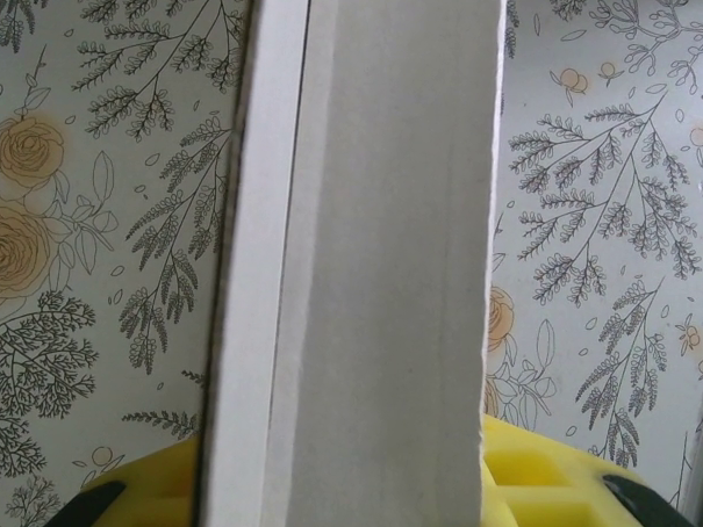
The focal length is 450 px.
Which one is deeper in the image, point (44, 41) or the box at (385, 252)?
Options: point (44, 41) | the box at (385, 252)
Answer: point (44, 41)
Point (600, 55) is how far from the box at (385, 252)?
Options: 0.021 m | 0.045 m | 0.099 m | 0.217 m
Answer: 0.217 m
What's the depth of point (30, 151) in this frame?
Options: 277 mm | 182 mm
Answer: 182 mm
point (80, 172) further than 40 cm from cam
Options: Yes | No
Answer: No
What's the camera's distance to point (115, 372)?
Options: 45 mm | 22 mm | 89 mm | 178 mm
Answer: 178 mm
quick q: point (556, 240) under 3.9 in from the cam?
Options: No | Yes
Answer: No
